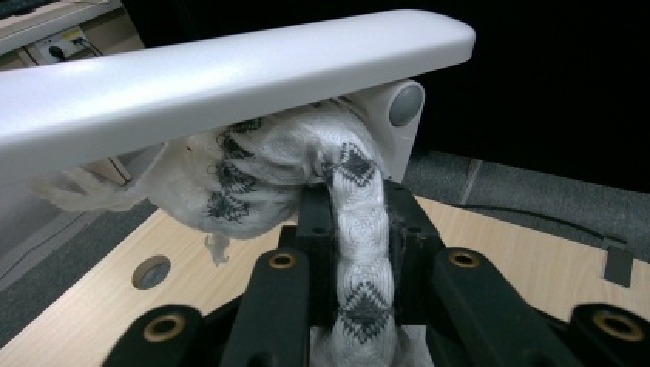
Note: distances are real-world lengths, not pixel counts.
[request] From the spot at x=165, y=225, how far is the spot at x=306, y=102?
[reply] approx. 47.1 centimetres
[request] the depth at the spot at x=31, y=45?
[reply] approx. 117.6 centimetres
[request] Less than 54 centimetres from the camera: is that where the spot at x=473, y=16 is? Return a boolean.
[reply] false
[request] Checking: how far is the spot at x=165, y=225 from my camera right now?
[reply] approx. 47.9 centimetres
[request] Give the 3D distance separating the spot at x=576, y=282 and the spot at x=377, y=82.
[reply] approx. 37.5 centimetres
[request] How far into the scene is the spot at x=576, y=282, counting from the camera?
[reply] approx. 33.6 centimetres
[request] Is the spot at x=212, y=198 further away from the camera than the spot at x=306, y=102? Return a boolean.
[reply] true
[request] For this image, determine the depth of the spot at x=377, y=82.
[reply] approx. 7.9 centimetres
